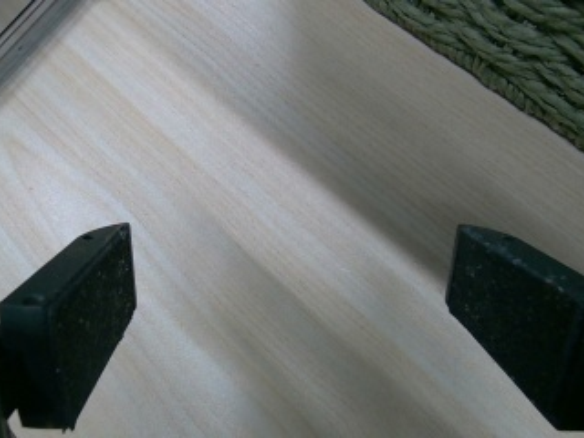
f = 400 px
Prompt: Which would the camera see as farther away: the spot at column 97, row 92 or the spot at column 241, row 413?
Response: The spot at column 97, row 92.

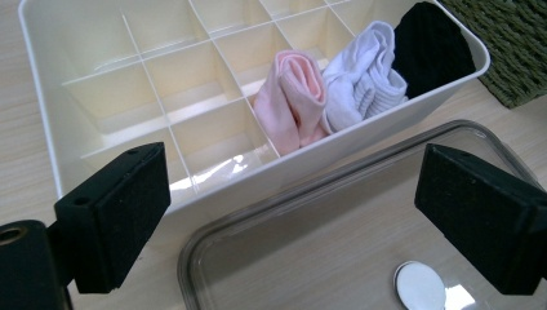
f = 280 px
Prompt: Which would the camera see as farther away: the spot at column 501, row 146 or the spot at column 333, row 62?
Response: The spot at column 501, row 146.

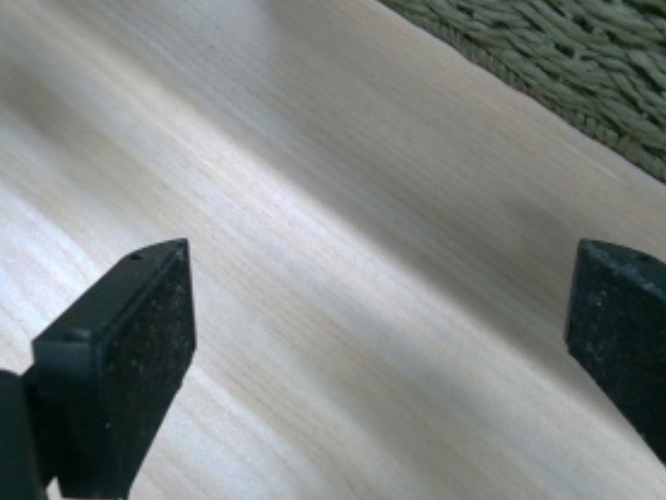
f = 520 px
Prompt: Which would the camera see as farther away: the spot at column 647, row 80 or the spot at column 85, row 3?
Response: The spot at column 85, row 3.

